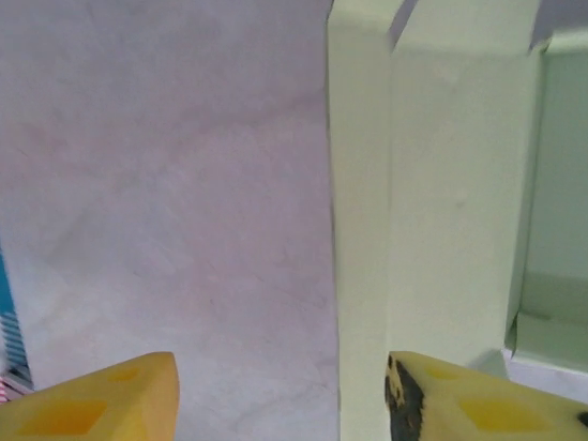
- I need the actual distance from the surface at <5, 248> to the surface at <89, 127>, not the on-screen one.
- 23.9 cm
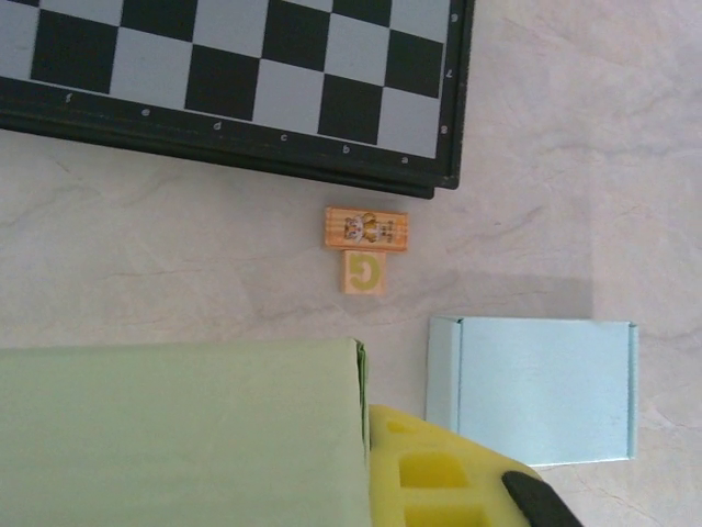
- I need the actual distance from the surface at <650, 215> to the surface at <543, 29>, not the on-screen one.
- 19.0 cm
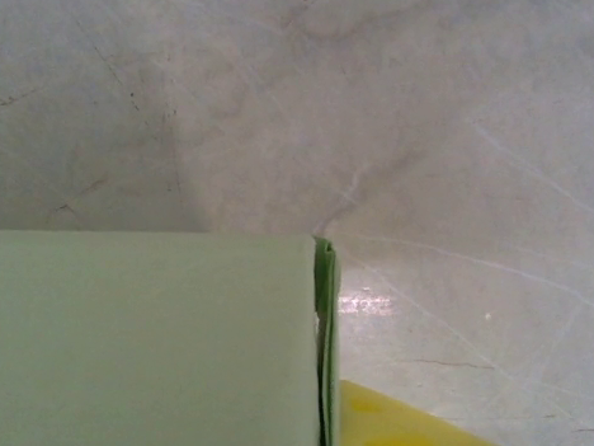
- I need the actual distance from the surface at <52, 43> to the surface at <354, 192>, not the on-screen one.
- 6.5 cm
